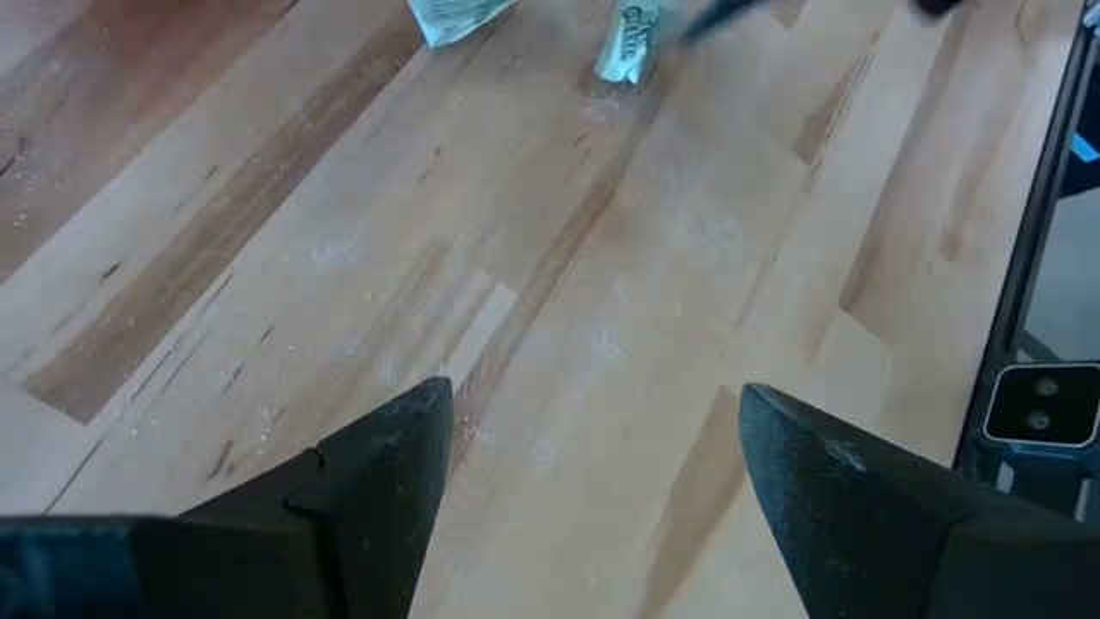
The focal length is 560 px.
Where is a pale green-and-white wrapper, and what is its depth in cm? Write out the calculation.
Pixel: (616, 67)
Opposite edges: (609, 33), (652, 46)
Span in pixels = √((652 − 609)² + (46 − 33)²) = 45 px
Actual span ≈ 2.0 cm
Distance = focal length × actual span ÷ span in pixels = 560 × 2.0 ÷ 45 = 24.9 cm
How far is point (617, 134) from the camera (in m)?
0.25
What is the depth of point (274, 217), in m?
0.19
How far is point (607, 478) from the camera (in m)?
0.21
